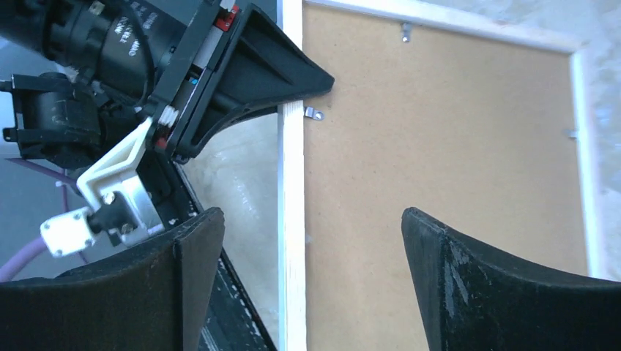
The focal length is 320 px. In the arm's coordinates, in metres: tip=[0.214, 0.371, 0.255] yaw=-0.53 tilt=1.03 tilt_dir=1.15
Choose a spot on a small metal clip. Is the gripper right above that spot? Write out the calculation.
Small metal clip: at (311, 113)
Spot straight below the gripper: (336, 215)
Offset right in the picture ≈ -0.017 m
Offset up in the picture ≈ 0.077 m
Picture right, in the arm's axes = (cos(yaw), sin(yaw)) = (cos(-0.53), sin(-0.53)) = (0.863, -0.506)
Picture up, in the arm's axes = (-sin(yaw), cos(yaw)) = (0.506, 0.863)
Move = offset right · picture right + offset up · picture up = -0.017 · (0.863, -0.506) + 0.077 · (0.506, 0.863) = (0.024, 0.075) m
Goal = tip + move = (0.214, 0.371) + (0.024, 0.075) = (0.238, 0.446) m
Length of the move = √(0.024² + 0.075²) = 0.079 m
Lined up (within 0.02 m)? 0.079 ≥ 0.02, so no
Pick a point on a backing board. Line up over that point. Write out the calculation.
Backing board: at (439, 139)
Spot straight below the gripper: (336, 215)
Offset right in the picture ≈ 0.086 m
Offset up in the picture ≈ 0.068 m
Picture right, in the arm's axes = (cos(yaw), sin(yaw)) = (cos(-0.53), sin(-0.53)) = (0.863, -0.506)
Picture up, in the arm's axes = (-sin(yaw), cos(yaw)) = (0.506, 0.863)
Move = offset right · picture right + offset up · picture up = 0.086 · (0.863, -0.506) + 0.068 · (0.506, 0.863) = (0.109, 0.015) m
Goal = tip + move = (0.214, 0.371) + (0.109, 0.015) = (0.323, 0.386) m
Length of the move = √(0.109² + 0.015²) = 0.110 m
Lined up before moving (within 0.02 m)? 0.110 ≥ 0.02, so no
